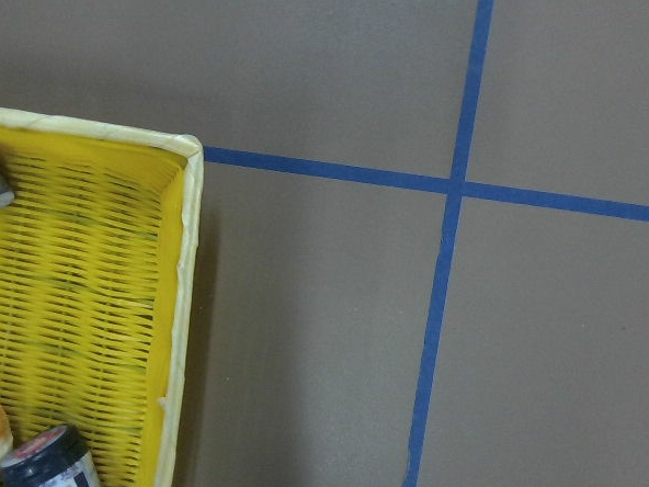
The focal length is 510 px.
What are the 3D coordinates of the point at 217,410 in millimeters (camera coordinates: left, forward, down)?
(74, 351, 115)

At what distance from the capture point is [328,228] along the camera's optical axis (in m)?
0.340

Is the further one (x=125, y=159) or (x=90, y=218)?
(x=90, y=218)

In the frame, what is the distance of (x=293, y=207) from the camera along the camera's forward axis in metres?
0.340

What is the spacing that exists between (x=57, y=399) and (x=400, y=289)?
9.61 inches

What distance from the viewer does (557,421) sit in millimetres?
345

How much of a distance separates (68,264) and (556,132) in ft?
1.101

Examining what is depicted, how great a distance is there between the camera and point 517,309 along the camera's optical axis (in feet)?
1.120

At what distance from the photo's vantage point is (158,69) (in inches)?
13.24

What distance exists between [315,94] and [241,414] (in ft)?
0.731

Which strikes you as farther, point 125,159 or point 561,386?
point 561,386

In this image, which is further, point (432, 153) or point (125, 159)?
point (432, 153)

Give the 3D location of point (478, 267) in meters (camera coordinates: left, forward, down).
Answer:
(-0.104, 0.340, 0.016)

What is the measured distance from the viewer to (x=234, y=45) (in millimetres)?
334

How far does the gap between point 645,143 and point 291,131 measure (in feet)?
0.766

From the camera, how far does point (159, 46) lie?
335 mm

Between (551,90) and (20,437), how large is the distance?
426 mm

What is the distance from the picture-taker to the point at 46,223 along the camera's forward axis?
0.337 metres

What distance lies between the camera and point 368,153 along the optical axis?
13.24 inches

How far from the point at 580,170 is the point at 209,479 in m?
0.328

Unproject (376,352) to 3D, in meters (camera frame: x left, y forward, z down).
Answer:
(-0.035, 0.346, 0.074)
